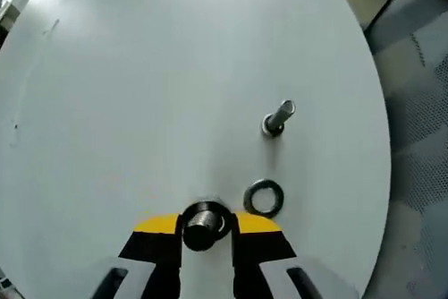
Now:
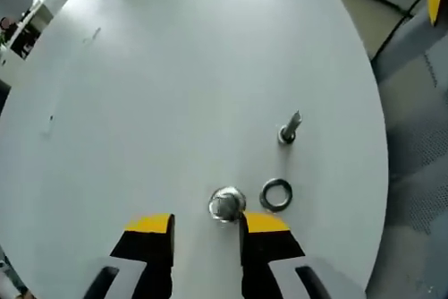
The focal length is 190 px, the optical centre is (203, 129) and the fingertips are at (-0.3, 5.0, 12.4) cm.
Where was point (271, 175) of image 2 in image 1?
[257, 175]
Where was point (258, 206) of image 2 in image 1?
[244, 211]
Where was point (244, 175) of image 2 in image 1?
[226, 177]
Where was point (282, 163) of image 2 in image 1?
[268, 158]
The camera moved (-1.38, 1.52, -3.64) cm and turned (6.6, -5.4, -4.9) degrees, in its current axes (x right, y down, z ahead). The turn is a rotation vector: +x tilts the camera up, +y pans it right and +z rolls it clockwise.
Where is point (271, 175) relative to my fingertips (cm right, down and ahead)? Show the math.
Match in image 1: (257, 175)
Lens distortion: small
Without the rotation = (257, 175) rotated by (-6.6, 5.4, 4.9) degrees = (274, 206)
Disparity in y = 206 − 175 = 31 px
Pixels from centre = 206 − 129 = 77 px
Depth = (focal length × move down − pixels from centre × move ahead) ÷ disparity = (190 × 1.52 − 77 × (-3.64)) ÷ 31 = (288.8 − (-280.28)) ÷ 31 = 569.08 ÷ 31 = 18.4 cm
Right of the camera ≈ 7.1 cm
Down from the camera ≈ 4.8 cm
From the fingertips = (right, down, depth) − fingertips = (7.1, 4.8, 18.4) − (-0.3, 5.0, 12.4) = (7.4, -0.2, 6.0) cm
Between the fingers? no
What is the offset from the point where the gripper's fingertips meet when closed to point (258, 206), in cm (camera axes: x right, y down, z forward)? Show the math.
Match in image 1: (244, 211)
Lens distortion: small
Without the rotation = (244, 211) rotated by (-6.6, 5.4, 4.9) degrees = (257, 245)
Disparity in y = 245 − 206 = 39 px
Pixels from centre = 245 − 129 = 116 px
Depth = (focal length × move down − pixels from centre × move ahead) ÷ disparity = (190 × 1.52 − 116 × (-3.64)) ÷ 39 = (288.8 − (-422.24)) ÷ 39 = 711.04 ÷ 39 = 18.2 cm
Right of the camera ≈ 5.8 cm
Down from the camera ≈ 8.0 cm
From the fingertips = (right, down, depth) − fingertips = (5.8, 8.0, 18.2) − (-0.3, 5.0, 12.4) = (6.1, 3.0, 5.8) cm
Between the fingers? no
